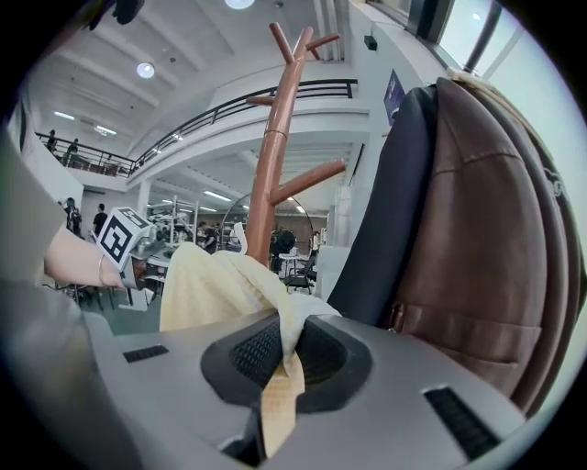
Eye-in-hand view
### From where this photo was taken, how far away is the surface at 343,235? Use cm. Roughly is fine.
145 centimetres

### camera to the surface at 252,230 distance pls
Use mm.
153 millimetres

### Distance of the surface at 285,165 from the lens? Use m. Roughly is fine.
2.86 metres

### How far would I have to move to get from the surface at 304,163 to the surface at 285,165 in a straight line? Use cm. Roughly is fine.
43 centimetres

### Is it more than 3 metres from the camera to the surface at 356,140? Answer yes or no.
no

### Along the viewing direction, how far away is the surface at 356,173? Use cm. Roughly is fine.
220 centimetres

